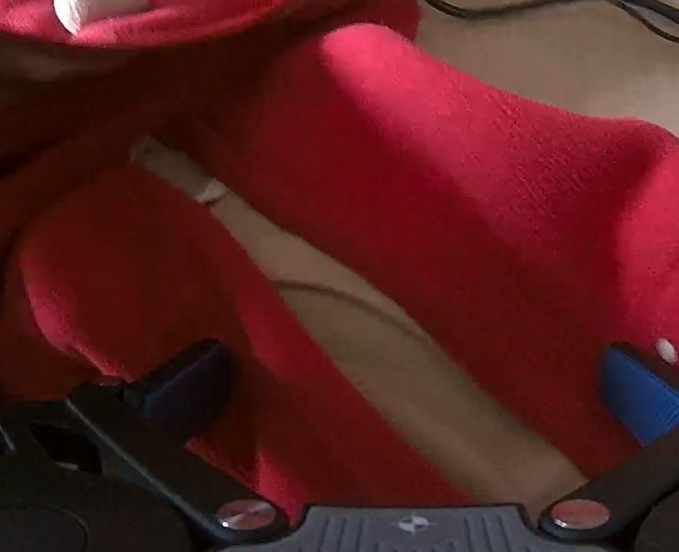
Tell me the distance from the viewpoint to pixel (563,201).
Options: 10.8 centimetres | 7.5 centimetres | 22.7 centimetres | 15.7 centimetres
15.7 centimetres
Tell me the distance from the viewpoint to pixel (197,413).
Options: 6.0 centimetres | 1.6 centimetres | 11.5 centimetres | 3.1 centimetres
11.5 centimetres
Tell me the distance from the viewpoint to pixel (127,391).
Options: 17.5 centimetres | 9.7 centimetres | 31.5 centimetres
9.7 centimetres
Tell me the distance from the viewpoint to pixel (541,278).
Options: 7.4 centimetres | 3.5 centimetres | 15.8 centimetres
15.8 centimetres
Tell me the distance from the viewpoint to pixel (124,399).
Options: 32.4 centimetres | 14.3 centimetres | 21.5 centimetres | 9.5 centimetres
9.5 centimetres
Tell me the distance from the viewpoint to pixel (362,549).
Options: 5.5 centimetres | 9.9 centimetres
5.5 centimetres
